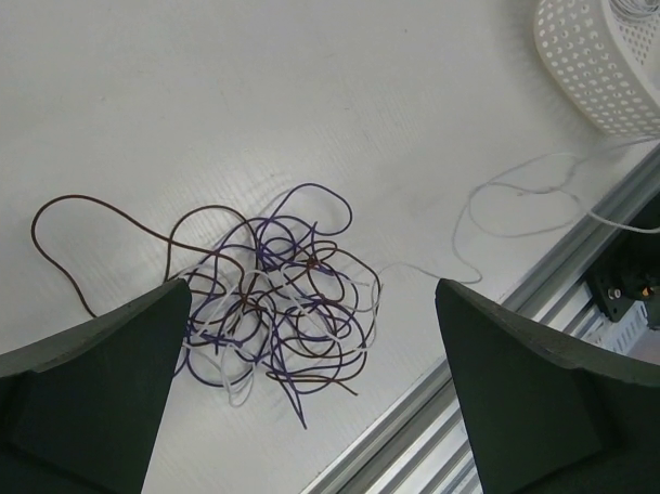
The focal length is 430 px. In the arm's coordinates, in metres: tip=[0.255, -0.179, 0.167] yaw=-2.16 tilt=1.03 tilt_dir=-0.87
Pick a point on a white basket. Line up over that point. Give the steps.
White basket: at (603, 60)
Where the gripper would land: (219, 283)
Gap right in the picture ≈ 0.331 m
Gap up in the picture ≈ 0.199 m
Picture right, in the arm's axes = (cos(yaw), sin(yaw)) = (cos(-2.16), sin(-2.16)) = (-0.556, -0.831)
Picture up, in the arm's axes = (-sin(yaw), cos(yaw)) = (0.831, -0.556)
Move = gap right * picture right + gap up * picture up = 0.331 * (-0.556, -0.831) + 0.199 * (0.831, -0.556) = (-0.019, -0.386) m
Goal = tip + move = (0.255, -0.179) + (-0.019, -0.386) = (0.236, -0.565) m
Length of the move = sqrt((-0.019)^2 + (-0.386)^2) = 0.386 m
Lined up already (within 0.02 m)? 0.386 >= 0.02, so no
